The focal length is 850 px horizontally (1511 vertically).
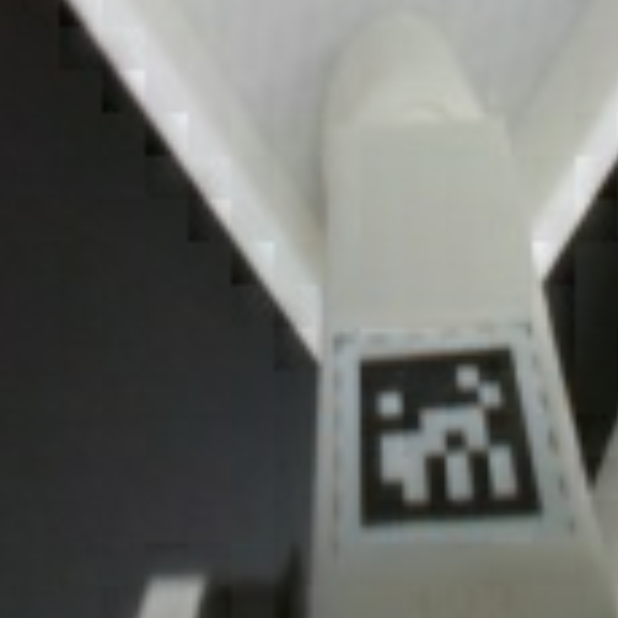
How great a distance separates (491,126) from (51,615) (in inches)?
5.12

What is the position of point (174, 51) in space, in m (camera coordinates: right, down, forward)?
(-0.025, -0.027, 0.161)

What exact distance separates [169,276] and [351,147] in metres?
0.089

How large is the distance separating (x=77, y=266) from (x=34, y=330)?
0.013 metres

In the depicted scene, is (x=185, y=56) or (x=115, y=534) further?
(x=115, y=534)

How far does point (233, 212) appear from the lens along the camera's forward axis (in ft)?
0.527

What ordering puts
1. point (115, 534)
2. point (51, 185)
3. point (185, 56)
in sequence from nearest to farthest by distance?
point (185, 56) < point (51, 185) < point (115, 534)

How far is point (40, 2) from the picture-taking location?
0.177 metres

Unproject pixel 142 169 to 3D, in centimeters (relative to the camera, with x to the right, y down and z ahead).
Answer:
(-3.5, -1.7, 18.7)

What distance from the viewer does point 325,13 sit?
0.179 m

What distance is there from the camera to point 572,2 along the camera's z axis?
18.2 cm

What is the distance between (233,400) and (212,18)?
0.052 meters

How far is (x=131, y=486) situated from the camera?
205 mm

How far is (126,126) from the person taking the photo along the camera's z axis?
0.604 ft

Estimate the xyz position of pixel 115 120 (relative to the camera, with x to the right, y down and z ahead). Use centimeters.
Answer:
(-4.0, -2.2, 18.4)

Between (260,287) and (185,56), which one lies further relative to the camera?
(260,287)

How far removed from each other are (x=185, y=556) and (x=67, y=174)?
59mm

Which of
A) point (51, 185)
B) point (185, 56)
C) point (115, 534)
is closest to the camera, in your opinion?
point (185, 56)

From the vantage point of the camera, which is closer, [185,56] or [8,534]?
[185,56]

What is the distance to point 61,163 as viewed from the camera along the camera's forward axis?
185 millimetres

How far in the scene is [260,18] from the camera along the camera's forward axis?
0.585ft

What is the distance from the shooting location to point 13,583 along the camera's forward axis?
209 millimetres

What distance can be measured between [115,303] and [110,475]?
0.081 ft
